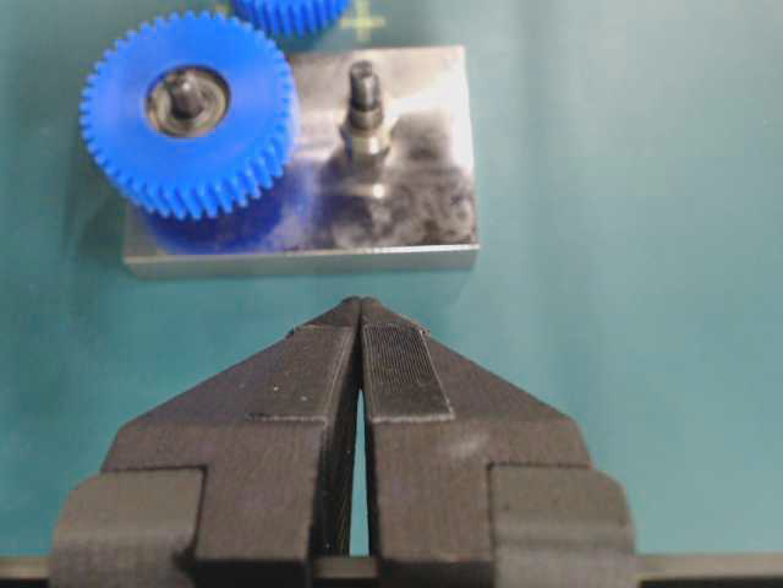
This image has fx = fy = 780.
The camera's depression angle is 71 degrees.
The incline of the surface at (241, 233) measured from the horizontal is 1 degree.
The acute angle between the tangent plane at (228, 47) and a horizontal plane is 3 degrees.
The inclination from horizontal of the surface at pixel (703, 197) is 0 degrees.
